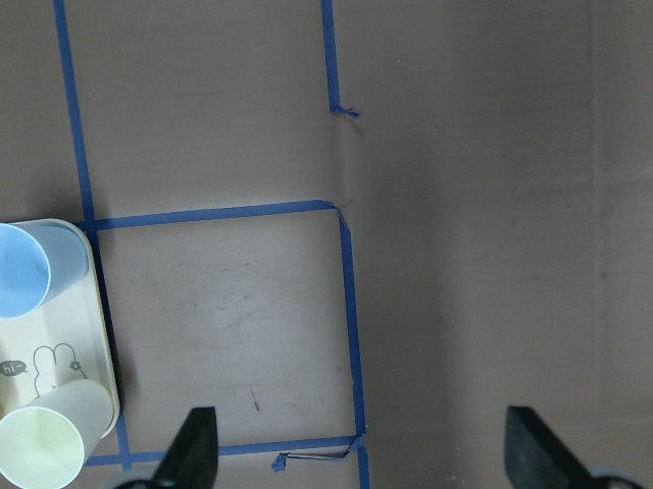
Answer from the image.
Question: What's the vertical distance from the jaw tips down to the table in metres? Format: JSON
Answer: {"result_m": 0.296}

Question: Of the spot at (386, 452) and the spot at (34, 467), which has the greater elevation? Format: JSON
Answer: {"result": "spot at (34, 467)"}

